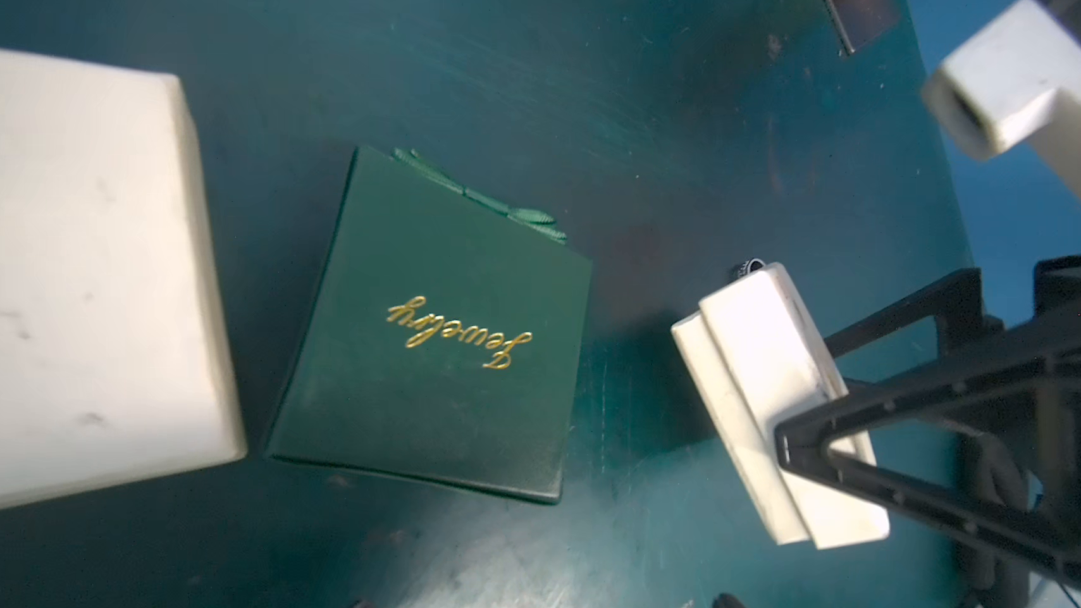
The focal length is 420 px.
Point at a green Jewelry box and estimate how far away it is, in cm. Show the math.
Pixel: (431, 386)
Edge pixels: (412, 478), (459, 185)
Apparent size = √((459 − 412)² + (478 − 185)²) = 297 px
True size ≈ 8.3 cm
Distance from the camera = focal length × true size / apparent size = 420 × 8.3 / 297 = 11.7 cm
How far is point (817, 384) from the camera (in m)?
0.143
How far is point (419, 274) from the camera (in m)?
0.123
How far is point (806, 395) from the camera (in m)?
0.144
